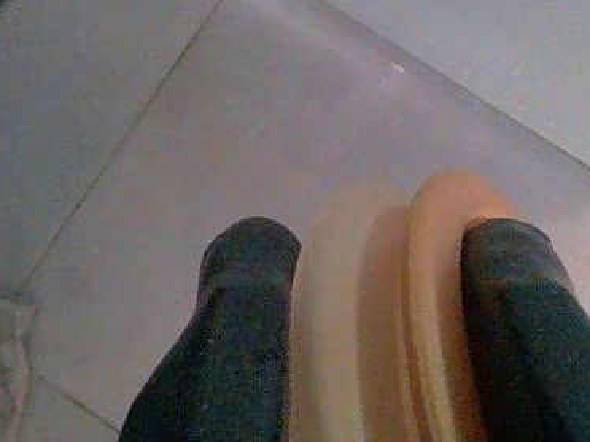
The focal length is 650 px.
viewer distance to the point at (490, 153) - 25.7in
deeper object, the point at (69, 94) vs the flat orange disc at (392, 422) - the point at (69, 94)
the point at (295, 363) depth - 3.0in
depth at the point at (21, 96) - 28.3in
measured depth of the point at (468, 191) - 3.9in
the point at (58, 433) depth estimate - 26.5in
sensor-to-point at (113, 279) distance - 27.1in
